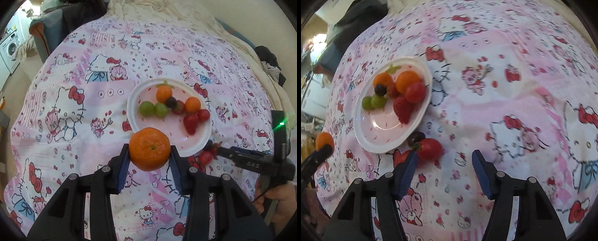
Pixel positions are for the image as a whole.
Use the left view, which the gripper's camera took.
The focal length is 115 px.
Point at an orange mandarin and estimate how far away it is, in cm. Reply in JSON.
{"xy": [149, 149], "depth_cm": 10.3}
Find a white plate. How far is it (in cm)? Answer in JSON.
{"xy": [129, 103], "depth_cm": 22.6}
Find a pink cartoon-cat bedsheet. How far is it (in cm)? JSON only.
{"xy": [92, 111], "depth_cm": 21.9}
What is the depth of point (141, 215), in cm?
13.3
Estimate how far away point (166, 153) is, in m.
0.107
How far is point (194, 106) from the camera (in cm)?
24.7
